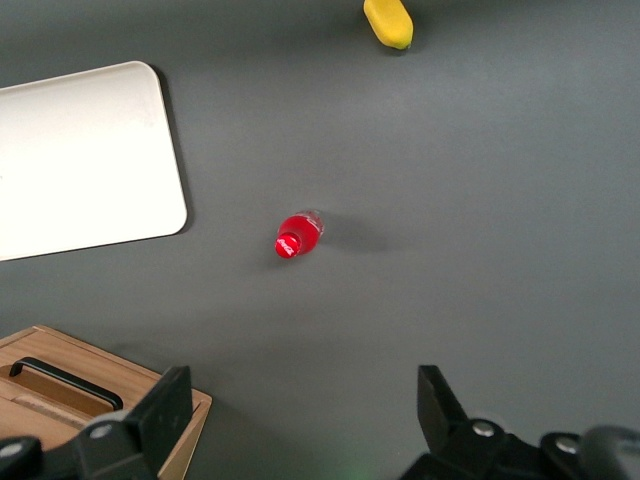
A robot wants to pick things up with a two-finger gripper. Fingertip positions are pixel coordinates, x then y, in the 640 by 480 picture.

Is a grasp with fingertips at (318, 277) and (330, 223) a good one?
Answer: No

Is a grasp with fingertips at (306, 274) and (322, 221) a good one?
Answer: No

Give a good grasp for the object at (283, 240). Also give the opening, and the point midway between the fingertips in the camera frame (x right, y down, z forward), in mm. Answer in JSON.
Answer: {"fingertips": [[267, 234], [322, 241]], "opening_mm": 66, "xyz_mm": [-36, -3, 458]}

